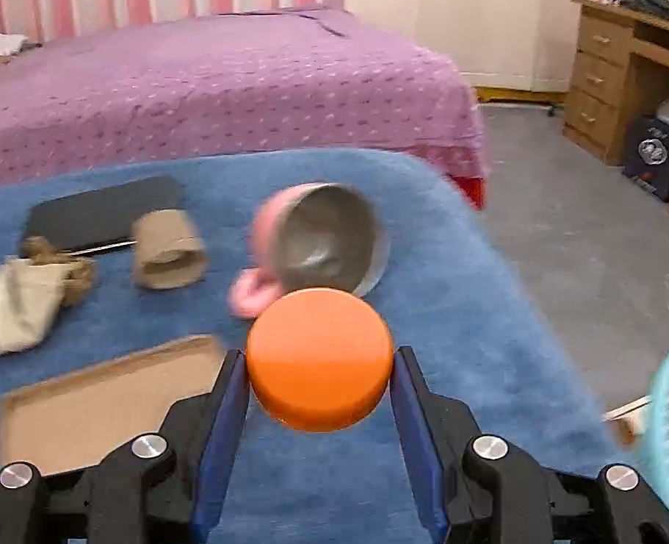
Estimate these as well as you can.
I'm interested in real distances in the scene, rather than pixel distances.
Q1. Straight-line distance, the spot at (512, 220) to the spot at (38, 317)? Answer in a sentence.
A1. That's roughly 53.5 inches.

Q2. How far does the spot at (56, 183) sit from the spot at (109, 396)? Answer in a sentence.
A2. That's roughly 11.4 inches.

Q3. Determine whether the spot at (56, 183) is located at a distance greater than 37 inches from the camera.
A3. no

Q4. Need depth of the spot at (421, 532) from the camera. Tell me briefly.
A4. Roughly 6.9 inches from the viewpoint.

